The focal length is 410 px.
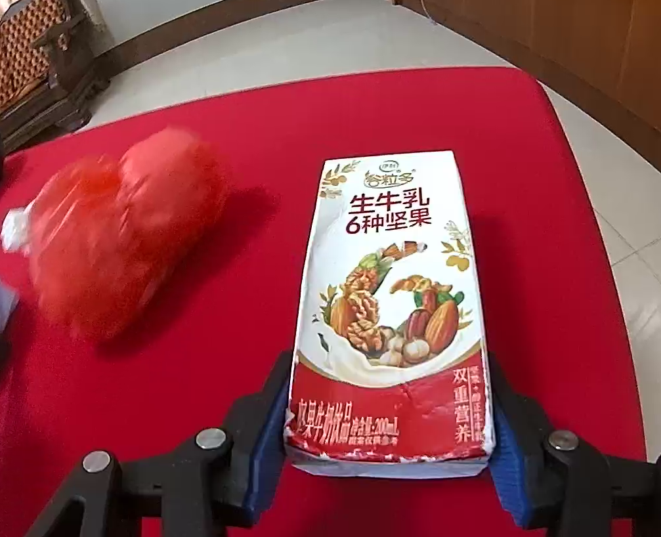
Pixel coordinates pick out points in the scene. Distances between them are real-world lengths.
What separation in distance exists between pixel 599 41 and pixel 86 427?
3.813 ft

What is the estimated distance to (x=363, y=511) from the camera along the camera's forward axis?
0.10 m

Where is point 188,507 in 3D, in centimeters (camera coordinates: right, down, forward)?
(-2.7, 4.3, 6.1)

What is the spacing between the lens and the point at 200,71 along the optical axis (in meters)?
1.73

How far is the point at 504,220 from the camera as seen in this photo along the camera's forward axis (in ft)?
0.52

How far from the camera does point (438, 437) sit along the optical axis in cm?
8.7

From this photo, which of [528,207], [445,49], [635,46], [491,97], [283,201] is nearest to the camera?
[528,207]

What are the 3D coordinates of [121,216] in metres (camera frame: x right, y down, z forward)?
(-0.089, -0.021, 0.154)

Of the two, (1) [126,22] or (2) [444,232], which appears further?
(1) [126,22]

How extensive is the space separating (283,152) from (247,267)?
8.4 cm

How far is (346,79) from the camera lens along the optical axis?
10.74 inches

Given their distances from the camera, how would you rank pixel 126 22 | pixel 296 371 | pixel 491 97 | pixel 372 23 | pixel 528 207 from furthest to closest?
pixel 126 22 → pixel 372 23 → pixel 491 97 → pixel 528 207 → pixel 296 371

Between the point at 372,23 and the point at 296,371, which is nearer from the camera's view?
the point at 296,371

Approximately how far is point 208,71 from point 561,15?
4.999 ft

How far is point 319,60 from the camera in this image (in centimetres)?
147.2

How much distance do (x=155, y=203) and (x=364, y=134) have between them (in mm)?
121

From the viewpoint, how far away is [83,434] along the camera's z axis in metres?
0.14

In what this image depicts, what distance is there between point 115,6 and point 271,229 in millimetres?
2676

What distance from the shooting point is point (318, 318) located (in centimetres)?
11.2

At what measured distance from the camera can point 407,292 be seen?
110 mm

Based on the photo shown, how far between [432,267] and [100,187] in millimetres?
142

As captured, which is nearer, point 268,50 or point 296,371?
point 296,371

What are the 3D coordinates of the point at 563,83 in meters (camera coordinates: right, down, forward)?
(0.668, -0.547, 0.946)
